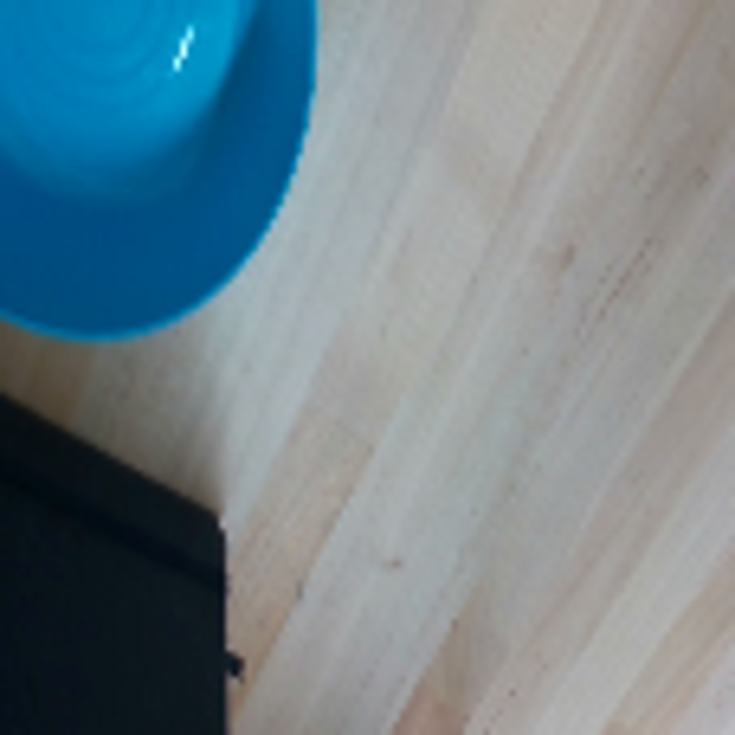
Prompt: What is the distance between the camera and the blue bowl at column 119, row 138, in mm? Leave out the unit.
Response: 245

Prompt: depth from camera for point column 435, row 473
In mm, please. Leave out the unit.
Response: 312

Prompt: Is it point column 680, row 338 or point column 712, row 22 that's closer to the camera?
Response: point column 712, row 22

